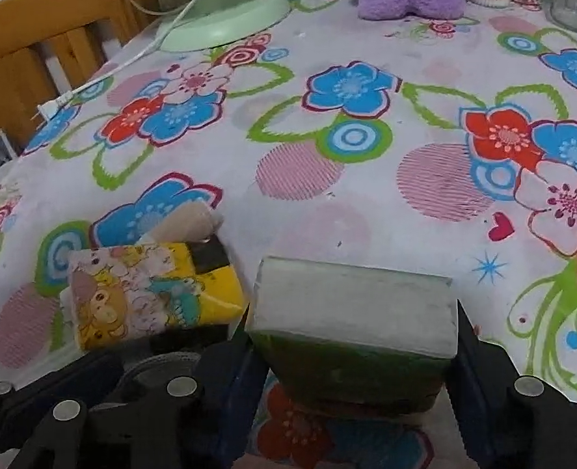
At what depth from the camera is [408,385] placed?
102 millimetres

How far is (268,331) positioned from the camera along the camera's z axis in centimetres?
9.8

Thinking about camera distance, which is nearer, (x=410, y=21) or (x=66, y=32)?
(x=410, y=21)

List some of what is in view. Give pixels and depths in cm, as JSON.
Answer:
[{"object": "cartoon tissue pack", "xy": [149, 303], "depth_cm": 15.5}]

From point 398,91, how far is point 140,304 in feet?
0.771

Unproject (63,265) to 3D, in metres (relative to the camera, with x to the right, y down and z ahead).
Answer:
(-0.147, 0.022, 0.230)

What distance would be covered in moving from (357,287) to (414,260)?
9.6 cm

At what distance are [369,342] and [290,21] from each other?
421 mm

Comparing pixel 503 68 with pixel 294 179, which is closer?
pixel 294 179

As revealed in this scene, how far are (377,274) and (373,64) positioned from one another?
26.9 centimetres

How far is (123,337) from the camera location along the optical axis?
144mm

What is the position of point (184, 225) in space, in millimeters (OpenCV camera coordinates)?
(-55, -4, 206)

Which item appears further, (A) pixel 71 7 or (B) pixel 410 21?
(A) pixel 71 7

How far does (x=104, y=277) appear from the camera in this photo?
0.160 meters

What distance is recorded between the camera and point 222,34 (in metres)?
0.400

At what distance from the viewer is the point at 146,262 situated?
0.170 m

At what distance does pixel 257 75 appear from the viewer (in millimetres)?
336

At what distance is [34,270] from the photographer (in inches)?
9.14
